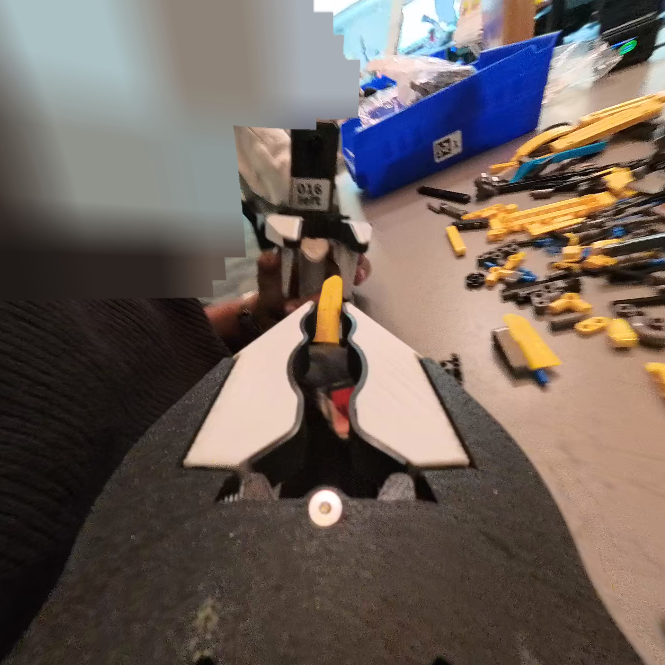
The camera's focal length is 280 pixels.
Identify whichever of the blue bin at <450, 136> and the spot at pixel <401, 328> lies farther from the camera.
Answer:
the blue bin at <450, 136>
What distance is the spot at pixel <489, 106> from the camera at?
Answer:
15.5 inches
Need depth of the spot at pixel <446, 617> from the camera.
Answer:
1.6 inches
Say the depth of the spot at pixel <323, 316>.
Answer:
5.4 inches
